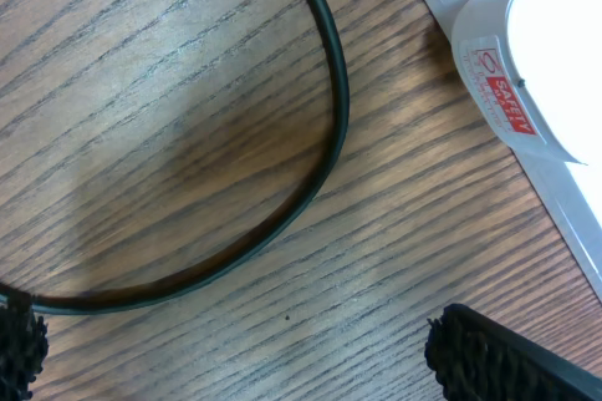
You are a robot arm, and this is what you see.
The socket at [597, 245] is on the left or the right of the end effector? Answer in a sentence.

For the socket at [597, 245], it's right.

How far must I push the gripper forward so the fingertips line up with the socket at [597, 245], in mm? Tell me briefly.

Something like 40 millimeters.

